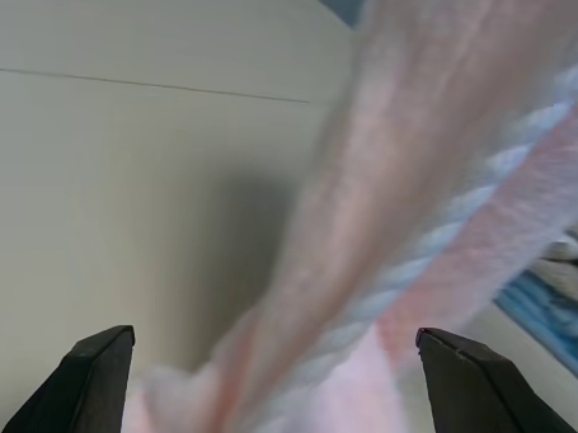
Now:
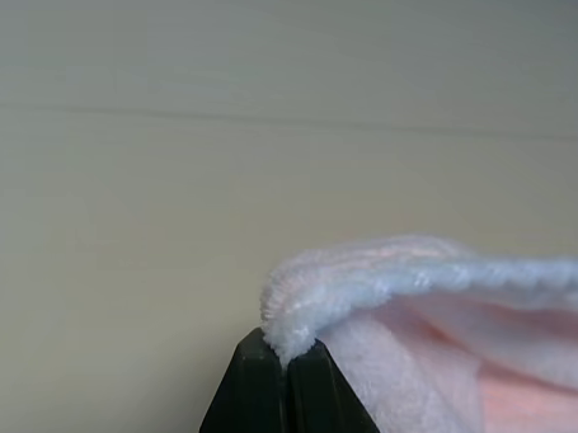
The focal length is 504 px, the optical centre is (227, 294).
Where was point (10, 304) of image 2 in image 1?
out of view
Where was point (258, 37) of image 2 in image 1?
out of view
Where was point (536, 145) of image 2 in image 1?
[233, 96]
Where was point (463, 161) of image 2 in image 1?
[146, 112]
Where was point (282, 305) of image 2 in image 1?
moved
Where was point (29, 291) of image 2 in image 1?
out of view
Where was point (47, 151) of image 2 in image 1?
out of view
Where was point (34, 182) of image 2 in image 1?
out of view
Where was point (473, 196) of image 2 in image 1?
[153, 150]
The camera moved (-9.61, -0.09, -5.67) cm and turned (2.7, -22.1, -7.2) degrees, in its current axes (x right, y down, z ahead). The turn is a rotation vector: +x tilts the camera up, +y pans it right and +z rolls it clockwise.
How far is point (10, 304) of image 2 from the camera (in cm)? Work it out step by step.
Same point in image 1: out of view, so can't triangulate
Depth by eye ≈ 23.6 cm
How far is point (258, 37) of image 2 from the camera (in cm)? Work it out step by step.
Same point in image 1: out of view, so can't triangulate
Depth by eye ≈ 48.7 cm
